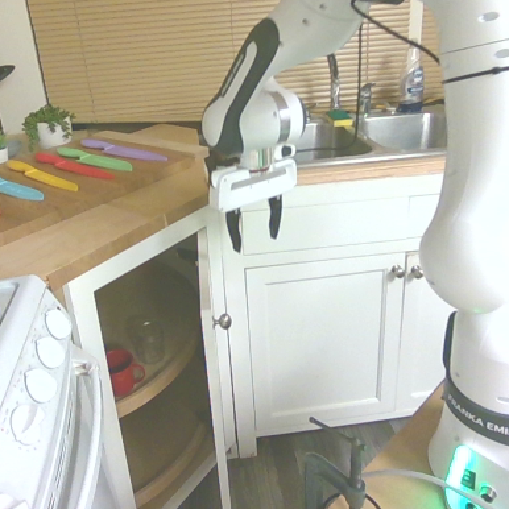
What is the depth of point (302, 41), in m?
0.699
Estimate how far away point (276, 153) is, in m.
0.994
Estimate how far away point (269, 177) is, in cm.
103.0
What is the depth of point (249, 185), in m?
1.005
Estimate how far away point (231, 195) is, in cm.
98.5
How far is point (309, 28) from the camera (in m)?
0.685
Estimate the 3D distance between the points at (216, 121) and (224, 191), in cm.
17.9
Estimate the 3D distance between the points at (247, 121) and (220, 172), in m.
0.160
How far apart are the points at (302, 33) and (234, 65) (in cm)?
12.7
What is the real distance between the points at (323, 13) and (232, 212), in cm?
44.6
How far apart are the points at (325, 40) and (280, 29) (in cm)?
6.2
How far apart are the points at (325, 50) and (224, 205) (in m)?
0.369
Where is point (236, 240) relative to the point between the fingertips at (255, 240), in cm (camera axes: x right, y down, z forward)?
-3.9, -0.3, -3.5
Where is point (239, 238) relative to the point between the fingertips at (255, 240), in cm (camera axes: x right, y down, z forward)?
-3.4, -0.9, -4.3
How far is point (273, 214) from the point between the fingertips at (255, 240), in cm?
6.6
